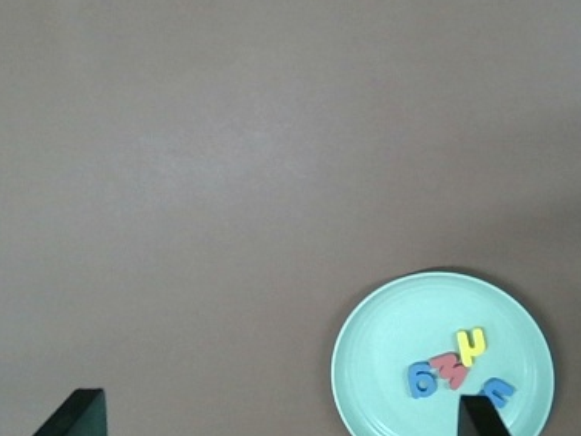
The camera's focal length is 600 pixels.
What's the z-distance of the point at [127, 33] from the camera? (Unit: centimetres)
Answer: About 58.7 centimetres.
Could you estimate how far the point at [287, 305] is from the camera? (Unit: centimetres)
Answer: I'd say 58.9 centimetres.
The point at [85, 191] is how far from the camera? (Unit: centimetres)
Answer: Approximately 61.7 centimetres.
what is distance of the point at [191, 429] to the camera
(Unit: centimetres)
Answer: Depth: 62.6 centimetres.
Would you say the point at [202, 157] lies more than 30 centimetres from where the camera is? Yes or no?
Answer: yes
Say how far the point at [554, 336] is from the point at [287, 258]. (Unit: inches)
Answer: Roughly 10.2 inches.
